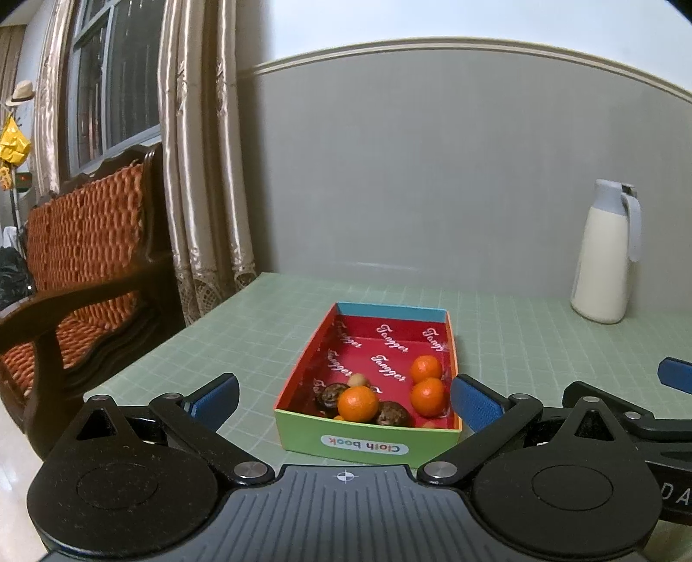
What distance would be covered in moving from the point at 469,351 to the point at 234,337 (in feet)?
1.259

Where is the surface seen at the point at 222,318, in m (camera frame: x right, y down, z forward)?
(-0.237, 0.038, 0.600)

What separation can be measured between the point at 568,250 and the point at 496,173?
0.772 feet

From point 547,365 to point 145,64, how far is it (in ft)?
6.131

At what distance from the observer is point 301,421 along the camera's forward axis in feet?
0.920

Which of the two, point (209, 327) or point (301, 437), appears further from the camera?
point (209, 327)

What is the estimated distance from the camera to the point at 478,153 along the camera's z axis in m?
0.600

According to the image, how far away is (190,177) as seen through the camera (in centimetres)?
68.7

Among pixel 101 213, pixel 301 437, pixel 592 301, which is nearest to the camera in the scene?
pixel 301 437

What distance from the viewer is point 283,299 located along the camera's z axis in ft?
2.216

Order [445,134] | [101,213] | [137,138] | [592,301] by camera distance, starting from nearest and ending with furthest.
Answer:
[592,301]
[445,134]
[101,213]
[137,138]

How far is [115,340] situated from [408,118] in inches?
36.64

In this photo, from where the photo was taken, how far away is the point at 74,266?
987mm

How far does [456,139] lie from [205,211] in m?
0.618

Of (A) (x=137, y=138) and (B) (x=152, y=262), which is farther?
(A) (x=137, y=138)

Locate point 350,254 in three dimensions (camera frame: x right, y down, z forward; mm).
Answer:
(15, -109, 796)

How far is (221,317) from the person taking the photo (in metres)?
0.606

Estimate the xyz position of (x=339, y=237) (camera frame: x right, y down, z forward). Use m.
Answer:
(-0.014, -0.150, 0.793)

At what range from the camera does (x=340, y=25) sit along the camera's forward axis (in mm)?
592

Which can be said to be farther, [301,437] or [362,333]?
[362,333]

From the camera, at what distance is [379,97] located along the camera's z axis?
62.9cm

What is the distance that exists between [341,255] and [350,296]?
167 millimetres

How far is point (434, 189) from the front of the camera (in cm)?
66.6
